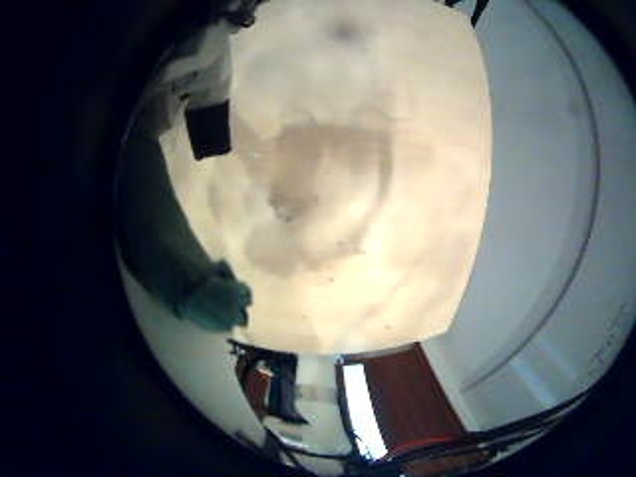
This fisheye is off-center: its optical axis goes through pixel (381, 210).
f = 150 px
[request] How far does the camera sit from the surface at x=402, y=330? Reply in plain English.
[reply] Looks like 26.5 cm.
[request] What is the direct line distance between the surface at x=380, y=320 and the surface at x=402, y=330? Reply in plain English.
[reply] Around 7.1 cm, point to point.
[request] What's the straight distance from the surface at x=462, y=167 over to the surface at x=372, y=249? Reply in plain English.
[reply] Roughly 18.3 cm.
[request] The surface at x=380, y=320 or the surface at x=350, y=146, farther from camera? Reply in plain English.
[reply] The surface at x=380, y=320 is the farther one.
